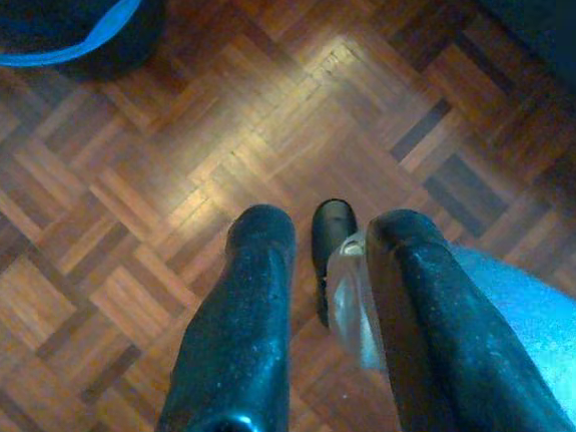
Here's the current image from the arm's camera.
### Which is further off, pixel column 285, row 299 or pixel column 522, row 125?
Pixel column 522, row 125.

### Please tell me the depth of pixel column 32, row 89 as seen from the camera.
Roughly 645 millimeters.

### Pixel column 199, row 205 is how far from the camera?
Roughly 639 millimeters.

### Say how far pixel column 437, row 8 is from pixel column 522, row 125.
Roughly 230 millimeters.

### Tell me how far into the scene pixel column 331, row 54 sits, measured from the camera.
Roughly 626 millimeters.

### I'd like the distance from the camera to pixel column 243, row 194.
Roughly 635 millimeters.

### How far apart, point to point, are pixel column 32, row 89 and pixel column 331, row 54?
Roughly 479 millimeters.

